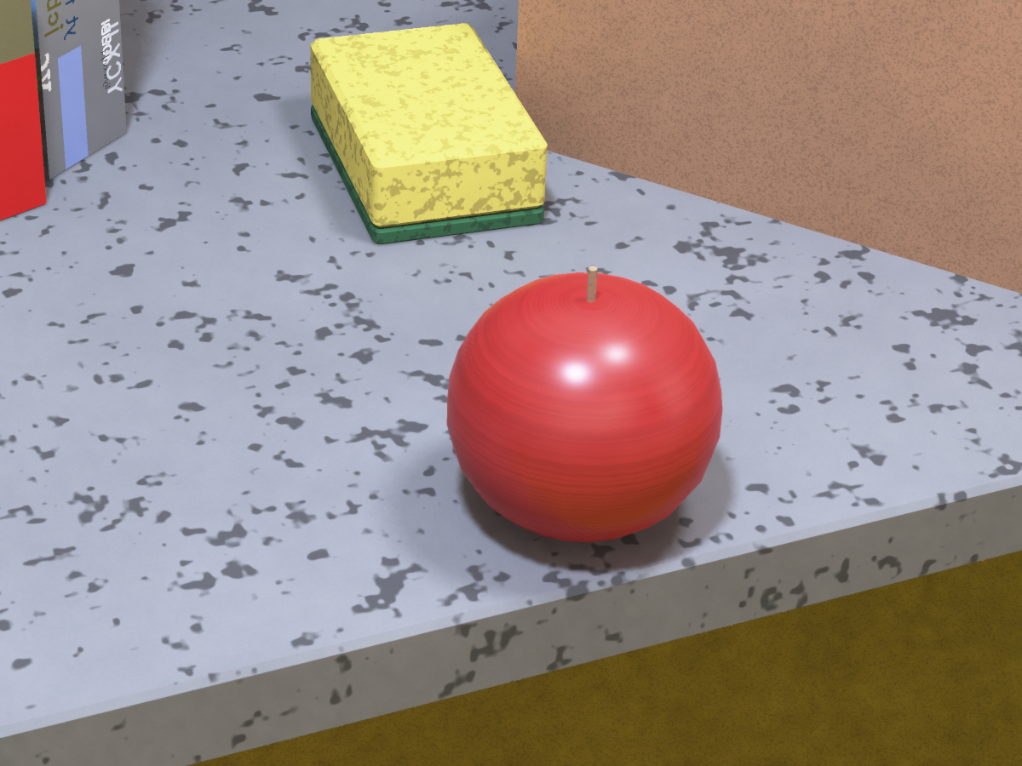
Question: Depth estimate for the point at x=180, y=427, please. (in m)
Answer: 0.773m

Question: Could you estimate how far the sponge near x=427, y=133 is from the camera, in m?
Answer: 0.862m

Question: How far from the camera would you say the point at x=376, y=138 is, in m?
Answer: 0.858m

